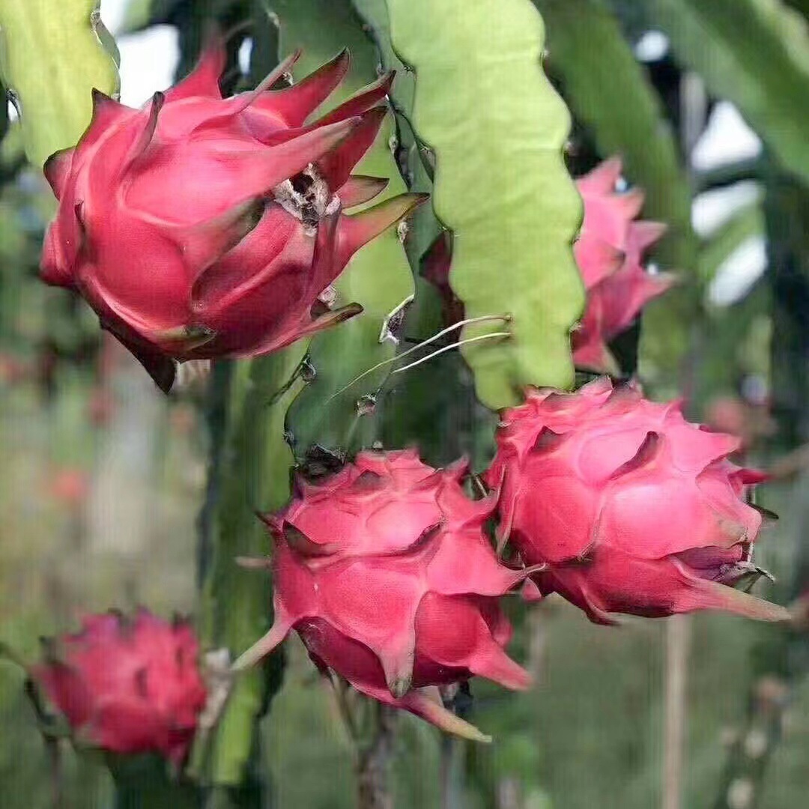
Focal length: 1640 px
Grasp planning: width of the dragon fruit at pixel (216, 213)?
0.101 m
